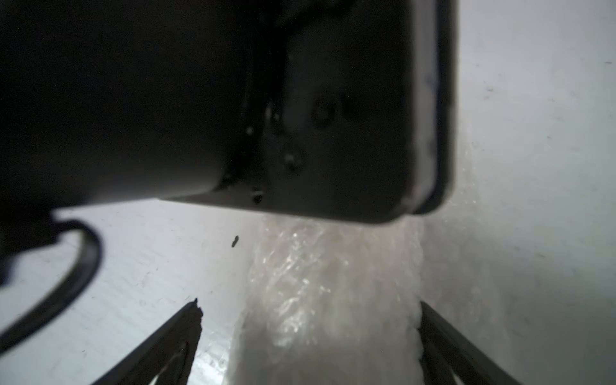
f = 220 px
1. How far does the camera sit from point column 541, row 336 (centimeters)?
approx. 10.9cm
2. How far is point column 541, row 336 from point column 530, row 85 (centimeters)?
approx. 14.6cm
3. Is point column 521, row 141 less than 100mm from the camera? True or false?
false
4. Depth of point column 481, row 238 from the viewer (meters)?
approx. 0.125m
